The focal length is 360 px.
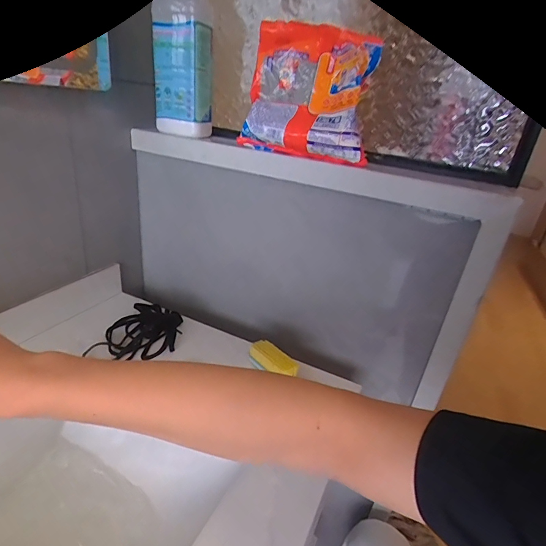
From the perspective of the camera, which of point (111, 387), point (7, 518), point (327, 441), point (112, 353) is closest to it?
point (327, 441)

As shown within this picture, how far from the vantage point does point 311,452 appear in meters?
0.264

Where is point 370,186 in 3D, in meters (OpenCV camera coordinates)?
(0.132, -0.118, 0.501)

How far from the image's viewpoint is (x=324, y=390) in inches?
11.46

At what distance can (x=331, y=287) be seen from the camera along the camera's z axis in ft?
1.984

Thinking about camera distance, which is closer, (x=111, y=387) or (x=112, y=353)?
(x=111, y=387)

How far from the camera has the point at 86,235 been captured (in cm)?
62.0

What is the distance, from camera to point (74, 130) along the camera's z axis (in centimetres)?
54.5

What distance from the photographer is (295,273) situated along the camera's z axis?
625 millimetres

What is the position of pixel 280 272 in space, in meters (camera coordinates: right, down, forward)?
(0.012, -0.001, 0.640)

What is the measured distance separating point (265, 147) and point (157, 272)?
1.166ft

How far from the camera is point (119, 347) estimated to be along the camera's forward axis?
558 millimetres

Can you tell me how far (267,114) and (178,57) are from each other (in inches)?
7.03

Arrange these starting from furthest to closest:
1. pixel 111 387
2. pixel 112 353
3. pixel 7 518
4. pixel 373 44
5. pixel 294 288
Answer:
pixel 294 288, pixel 112 353, pixel 373 44, pixel 7 518, pixel 111 387

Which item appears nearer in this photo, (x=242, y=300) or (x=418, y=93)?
(x=418, y=93)

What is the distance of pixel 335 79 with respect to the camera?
0.510 metres

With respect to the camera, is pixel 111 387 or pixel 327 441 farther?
pixel 111 387

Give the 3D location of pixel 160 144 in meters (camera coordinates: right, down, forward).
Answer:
(-0.196, -0.222, 0.632)

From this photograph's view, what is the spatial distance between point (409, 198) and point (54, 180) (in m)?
0.508

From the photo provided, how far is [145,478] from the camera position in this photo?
0.488m

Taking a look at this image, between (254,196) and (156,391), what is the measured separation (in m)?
0.383

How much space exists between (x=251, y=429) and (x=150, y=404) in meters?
0.081

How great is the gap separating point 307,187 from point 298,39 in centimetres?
20.1
